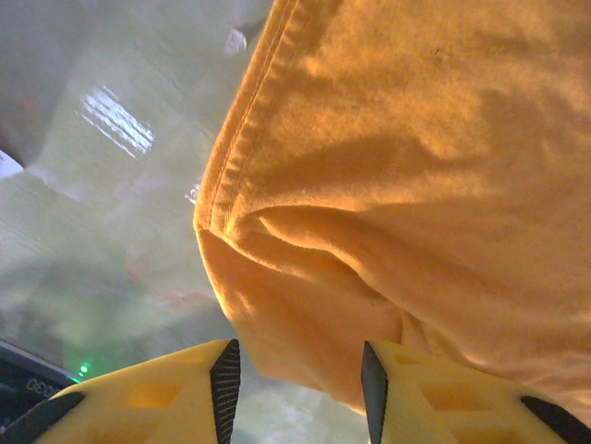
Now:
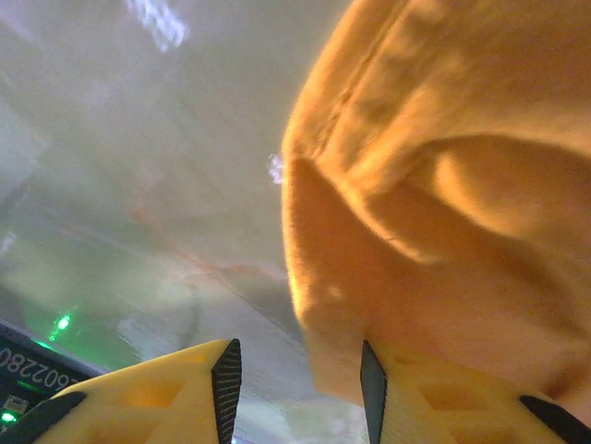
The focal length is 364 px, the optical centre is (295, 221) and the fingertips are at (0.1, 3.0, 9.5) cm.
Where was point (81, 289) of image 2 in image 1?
[100, 328]
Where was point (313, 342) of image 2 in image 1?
[245, 335]
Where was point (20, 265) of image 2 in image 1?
[63, 318]
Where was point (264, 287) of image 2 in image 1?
[206, 304]
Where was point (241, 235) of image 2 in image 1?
[187, 274]
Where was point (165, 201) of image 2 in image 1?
[145, 263]
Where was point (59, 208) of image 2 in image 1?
[87, 277]
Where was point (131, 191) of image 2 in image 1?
[126, 260]
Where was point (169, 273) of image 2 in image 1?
[152, 306]
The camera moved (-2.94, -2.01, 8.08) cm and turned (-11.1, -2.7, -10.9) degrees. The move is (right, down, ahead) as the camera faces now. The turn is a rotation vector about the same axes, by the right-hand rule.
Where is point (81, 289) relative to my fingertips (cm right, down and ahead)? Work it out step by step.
Same point in image 1: (100, 328)
Lens distortion: small
Without the rotation = (100, 328) rotated by (11.1, 2.7, 10.9) degrees = (117, 219)
Shift in y = 219 - 289 = -70 px
Pixels from centre = 219 - 221 = -2 px
Depth = (focal length * move down - pixels from centre * move ahead) / shift = (364 * (-2.01) - (-2) * 8.08) / (-70) = (-731.64 - (-16.16)) / (-70) = -715.48 / (-70) = 10.2 cm
Right of the camera = (x - centre x) * depth / focal length = (81 - 295) * 10.2 / 364 = -6.0 cm
Down from the camera = (y - centre y) * depth / focal length = (289 - 221) * 10.2 / 364 = 1.9 cm
Offset = (right, down, depth) - fingertips = (-6.0, 1.9, 10.2) - (0.1, 3.0, 9.5) = (-6.1, -1.1, 0.7) cm
Between the fingers? no
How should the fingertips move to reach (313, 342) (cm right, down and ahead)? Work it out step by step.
Same point in image 1: (245, 335)
Lens distortion: small
Without the rotation = (245, 335) rotated by (11.1, 2.7, 10.9) degrees = (251, 252)
Shift in y = 252 - 342 = -90 px
Pixels from centre = 252 - 221 = 31 px
Depth = (focal length * move down - pixels from centre * move ahead) / shift = (364 * (-2.01) - 31 * 8.08) / (-90) = (-731.64 - 250.48) / (-90) = -982.12 / (-90) = 10.9 cm
Right of the camera = (x - centre x) * depth / focal length = (313 - 295) * 10.9 / 364 = 0.5 cm
Down from the camera = (y - centre y) * depth / focal length = (342 - 221) * 10.9 / 364 = 3.6 cm
Offset = (right, down, depth) - fingertips = (0.5, 3.6, 10.9) - (0.1, 3.0, 9.5) = (0.4, 0.6, 1.4) cm
Between the fingers? maybe
